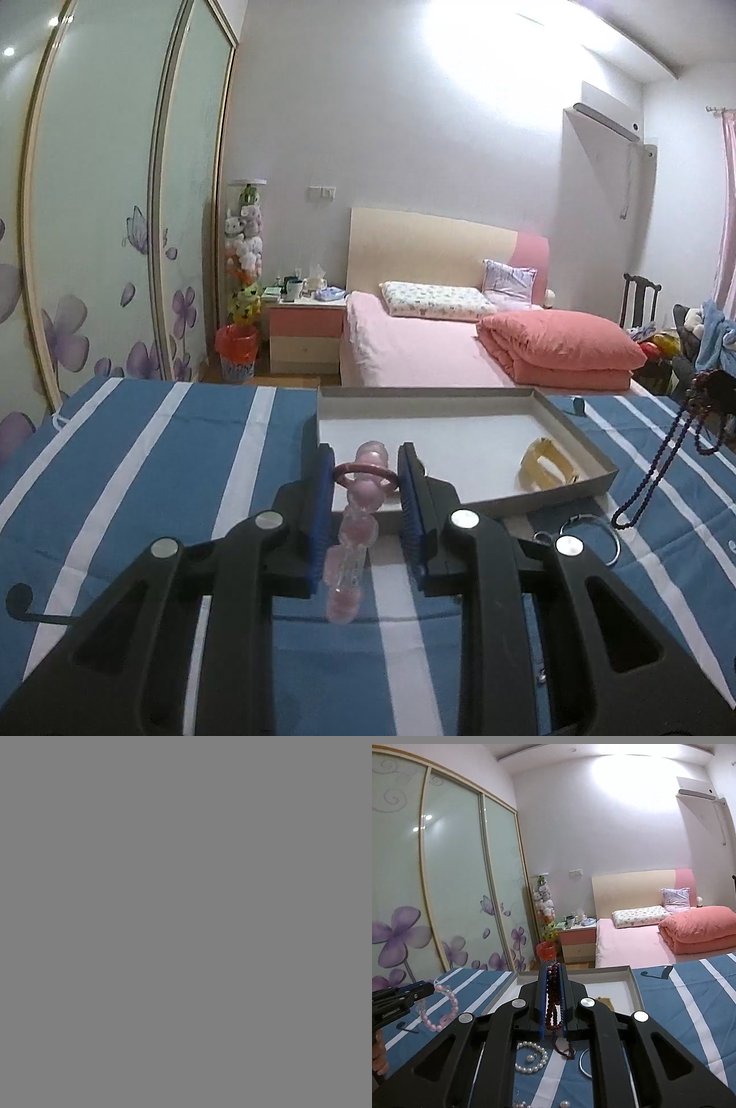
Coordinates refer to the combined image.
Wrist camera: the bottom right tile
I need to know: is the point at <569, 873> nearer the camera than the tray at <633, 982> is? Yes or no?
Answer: no
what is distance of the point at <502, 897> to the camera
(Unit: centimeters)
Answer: 177.8
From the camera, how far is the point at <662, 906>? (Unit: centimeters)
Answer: 191.1
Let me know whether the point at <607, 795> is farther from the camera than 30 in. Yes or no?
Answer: yes
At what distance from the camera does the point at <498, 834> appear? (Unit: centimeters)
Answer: 173.6
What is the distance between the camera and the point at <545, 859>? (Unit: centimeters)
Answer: 226.9
